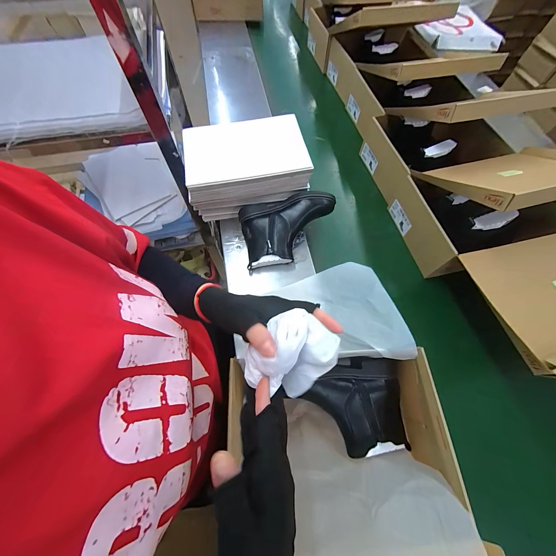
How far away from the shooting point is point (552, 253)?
52.1 centimetres

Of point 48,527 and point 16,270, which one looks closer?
point 48,527

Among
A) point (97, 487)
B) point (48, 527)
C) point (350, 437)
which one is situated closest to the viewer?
point (48, 527)

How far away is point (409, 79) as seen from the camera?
2.351 feet

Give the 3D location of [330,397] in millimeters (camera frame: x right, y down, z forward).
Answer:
(99, 224, 438)

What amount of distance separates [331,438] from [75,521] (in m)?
0.422

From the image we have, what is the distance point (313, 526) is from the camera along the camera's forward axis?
0.326 metres

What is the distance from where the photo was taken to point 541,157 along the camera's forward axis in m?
0.628

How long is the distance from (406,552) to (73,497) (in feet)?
1.310

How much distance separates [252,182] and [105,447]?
1.727 ft

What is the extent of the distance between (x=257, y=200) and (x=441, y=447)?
2.025 ft

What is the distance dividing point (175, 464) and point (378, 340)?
1.161 ft

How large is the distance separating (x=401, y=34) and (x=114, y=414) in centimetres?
146.9

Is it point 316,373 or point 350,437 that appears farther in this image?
point 350,437

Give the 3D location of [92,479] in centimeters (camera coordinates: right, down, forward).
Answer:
(-12.8, 13.9, 16.1)

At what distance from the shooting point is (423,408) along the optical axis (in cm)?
41.9

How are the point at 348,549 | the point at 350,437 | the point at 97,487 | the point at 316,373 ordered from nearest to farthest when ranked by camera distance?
1. the point at 97,487
2. the point at 316,373
3. the point at 348,549
4. the point at 350,437

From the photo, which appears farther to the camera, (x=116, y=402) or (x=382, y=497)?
(x=382, y=497)

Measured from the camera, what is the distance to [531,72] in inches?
61.96

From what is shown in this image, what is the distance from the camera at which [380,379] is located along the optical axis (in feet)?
1.468

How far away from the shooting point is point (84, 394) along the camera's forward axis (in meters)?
0.173

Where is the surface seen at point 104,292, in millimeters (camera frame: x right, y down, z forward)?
(-165, 13, 221)

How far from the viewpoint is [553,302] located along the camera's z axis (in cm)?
47.9
